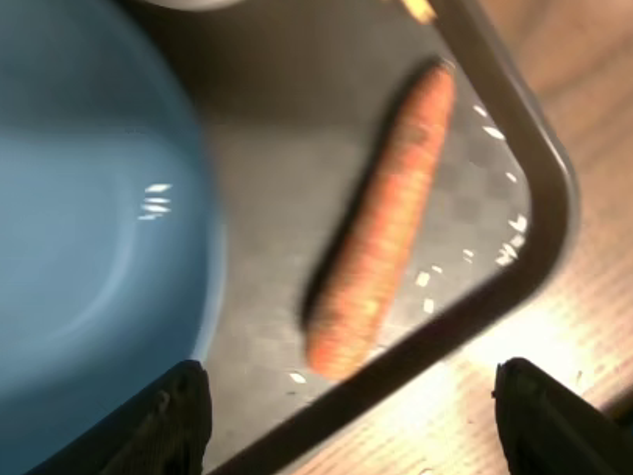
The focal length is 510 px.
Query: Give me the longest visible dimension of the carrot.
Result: 130 millimeters.
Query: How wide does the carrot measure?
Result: 23 millimeters.
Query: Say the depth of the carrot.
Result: 193 millimeters.
